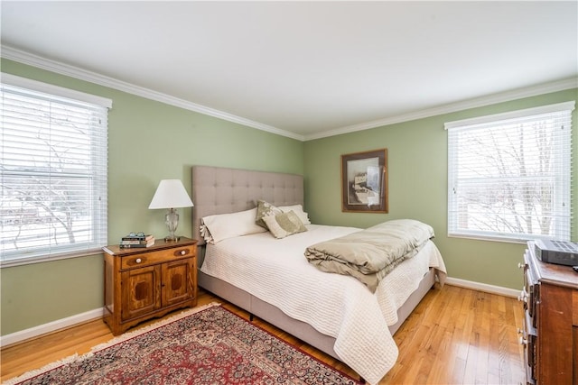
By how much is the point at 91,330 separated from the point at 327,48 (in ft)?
10.2

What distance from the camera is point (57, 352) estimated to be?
174 centimetres

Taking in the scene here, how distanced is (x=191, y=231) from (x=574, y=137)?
4.25m

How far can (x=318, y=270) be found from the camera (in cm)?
169

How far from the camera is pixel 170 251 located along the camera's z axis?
2.23 metres

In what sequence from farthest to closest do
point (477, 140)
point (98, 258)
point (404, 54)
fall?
point (477, 140), point (98, 258), point (404, 54)

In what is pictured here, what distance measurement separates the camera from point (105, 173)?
88.0 inches

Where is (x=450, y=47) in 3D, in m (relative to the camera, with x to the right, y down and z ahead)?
(1.25, -1.13, 1.78)

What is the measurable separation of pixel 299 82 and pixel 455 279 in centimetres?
309

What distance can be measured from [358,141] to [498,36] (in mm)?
2138

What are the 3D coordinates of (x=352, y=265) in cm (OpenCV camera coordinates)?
(44, 50, 157)

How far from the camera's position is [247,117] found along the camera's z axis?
3410 mm

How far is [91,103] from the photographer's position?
85.2 inches

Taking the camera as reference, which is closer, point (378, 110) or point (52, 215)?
point (52, 215)

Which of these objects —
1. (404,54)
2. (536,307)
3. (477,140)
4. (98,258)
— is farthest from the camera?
(477,140)

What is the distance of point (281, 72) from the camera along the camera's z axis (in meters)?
2.16

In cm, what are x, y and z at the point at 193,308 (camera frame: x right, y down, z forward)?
(-99, 121, 238)

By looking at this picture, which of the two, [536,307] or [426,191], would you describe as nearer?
[536,307]

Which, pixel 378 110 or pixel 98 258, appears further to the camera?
pixel 378 110

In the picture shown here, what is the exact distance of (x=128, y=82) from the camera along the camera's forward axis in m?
2.35

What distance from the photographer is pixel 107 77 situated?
2236mm

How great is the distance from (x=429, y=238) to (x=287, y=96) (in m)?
2.39

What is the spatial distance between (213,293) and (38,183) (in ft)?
6.24
